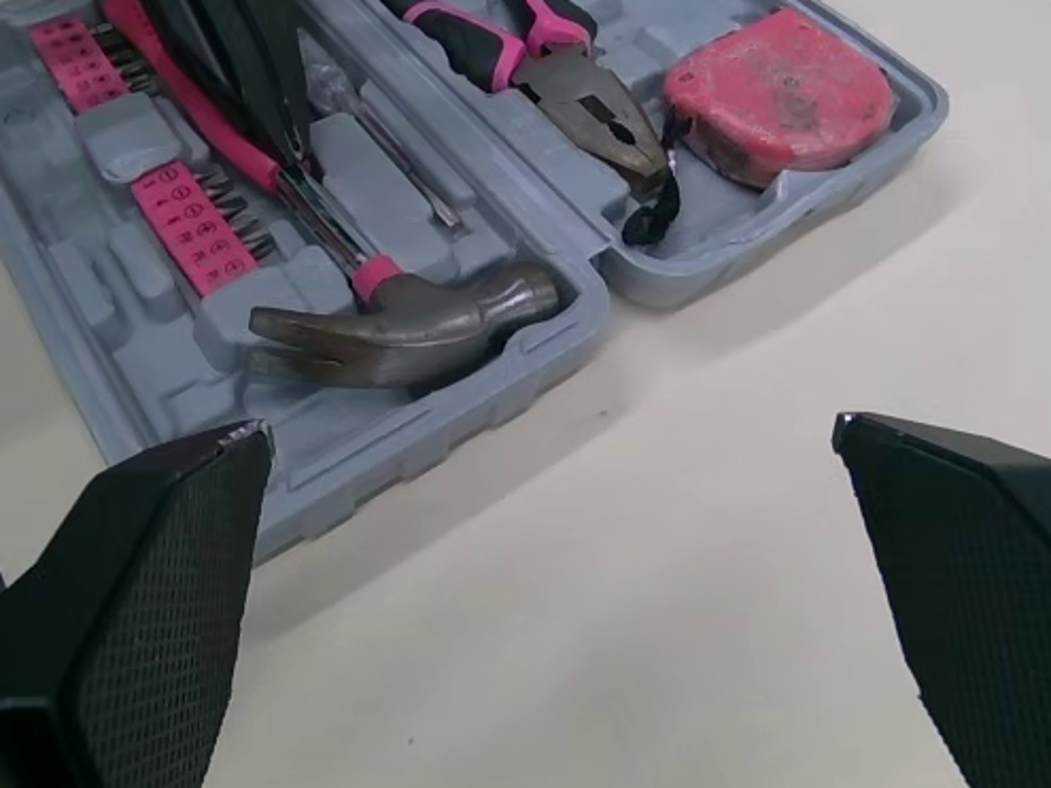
In the real world, how wide is the red tape measure, in centimetres?
6.1 centimetres

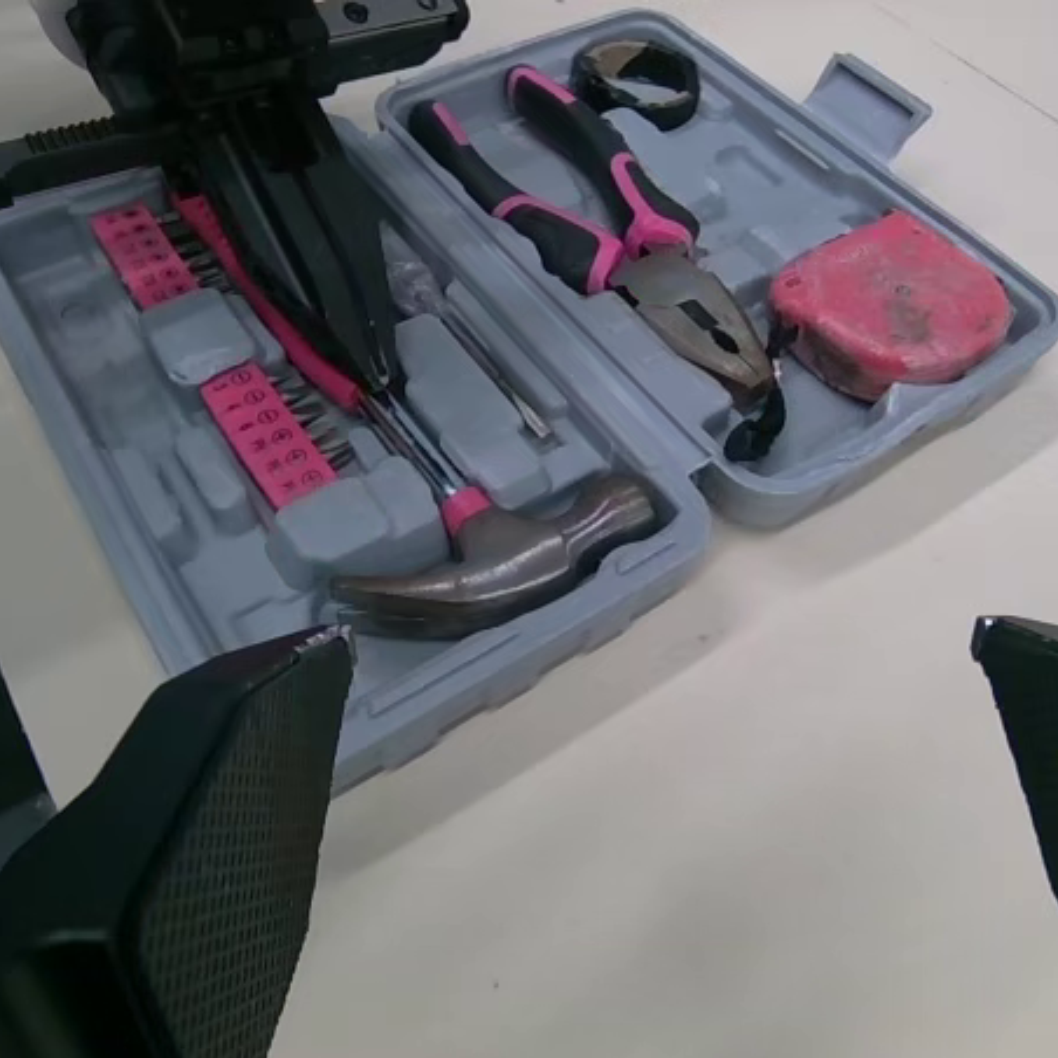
In the real world, how wide is the pink tape measure, in centimetres?
6.0 centimetres

